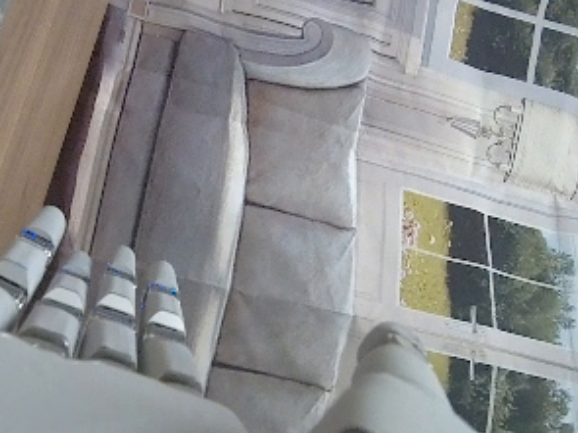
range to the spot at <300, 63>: 62cm
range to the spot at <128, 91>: 53cm
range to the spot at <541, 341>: 63cm
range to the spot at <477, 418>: 57cm
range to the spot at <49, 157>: 44cm
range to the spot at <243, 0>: 61cm
